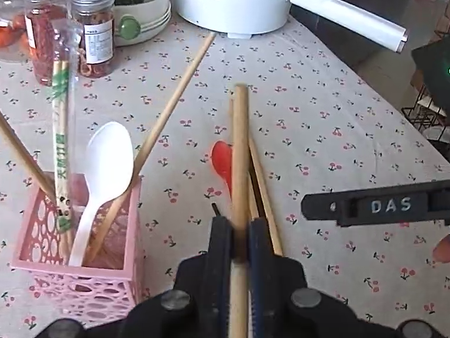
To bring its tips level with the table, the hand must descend 6.9 inches.
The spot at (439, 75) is 8.3 inches above the table.
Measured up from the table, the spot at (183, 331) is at 8.2 inches.
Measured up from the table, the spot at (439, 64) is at 8.5 inches.
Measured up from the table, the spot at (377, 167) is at 0.0 inches.
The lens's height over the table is 11.3 inches.
